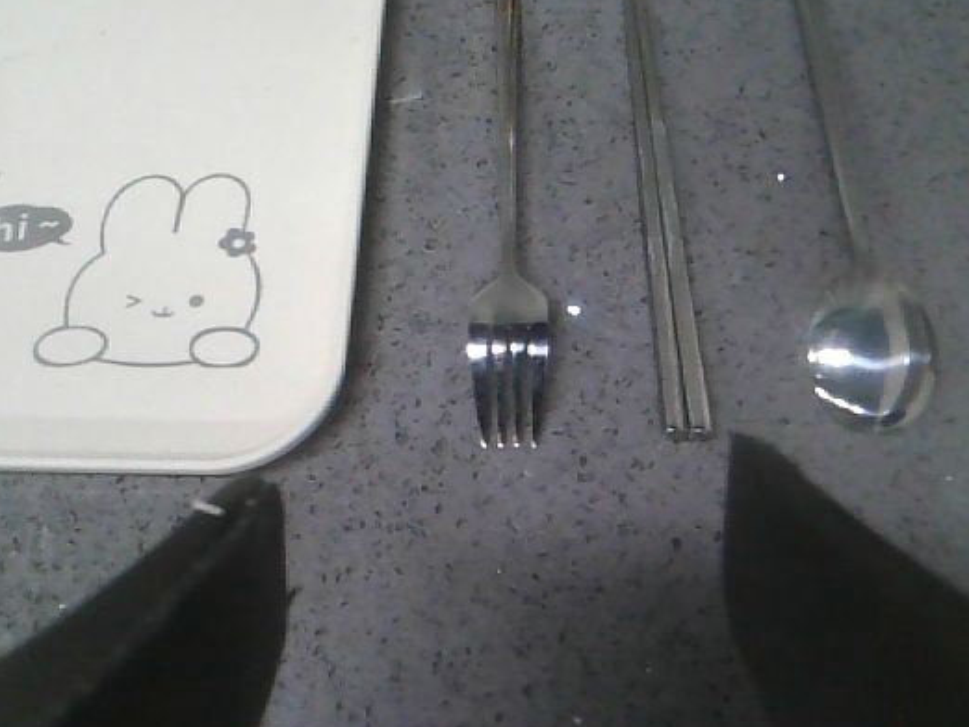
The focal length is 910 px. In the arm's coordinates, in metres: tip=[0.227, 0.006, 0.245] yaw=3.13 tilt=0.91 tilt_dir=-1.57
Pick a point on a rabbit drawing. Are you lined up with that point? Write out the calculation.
Rabbit drawing: pixel (169, 288)
Going straight down, the gripper lands at: (527, 694)
Gap right in the picture ≈ -0.108 m
Gap up in the picture ≈ 0.119 m
Picture right, in the arm's axes = (cos(yaw), sin(yaw)) = (cos(3.13), sin(3.13)) = (-1.000, 0.012)
Picture up, in the arm's axes = (-sin(yaw), cos(yaw)) = (-0.012, -1.000)
Move = gap right × picture right + gap up × picture up = -0.108 × (-1.000, 0.012) + 0.119 × (-0.012, -1.000) = (0.107, -0.120) m
New position = tip + move = (0.227, 0.006) + (0.107, -0.120) = (0.334, -0.114) m
Length of the move = √(0.107² + (-0.120)²) = 0.161 m
Lined up (within 0.02 m)? 0.161 ≥ 0.02, so no
